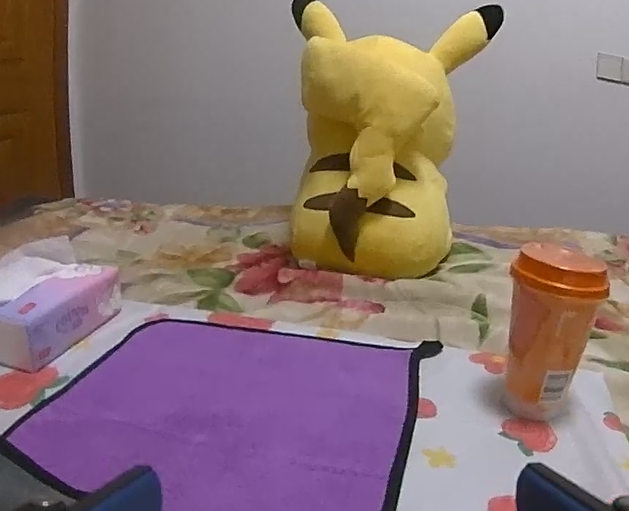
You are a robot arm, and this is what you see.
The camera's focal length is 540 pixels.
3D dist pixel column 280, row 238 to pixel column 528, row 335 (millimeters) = 591
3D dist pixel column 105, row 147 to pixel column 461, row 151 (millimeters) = 1313
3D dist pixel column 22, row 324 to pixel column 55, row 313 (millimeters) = 40
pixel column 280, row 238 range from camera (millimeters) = 932
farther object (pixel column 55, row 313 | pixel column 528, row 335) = pixel column 55, row 313
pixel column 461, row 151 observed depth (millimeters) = 1669
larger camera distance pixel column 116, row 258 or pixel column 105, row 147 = pixel column 105, row 147
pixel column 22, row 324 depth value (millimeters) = 439
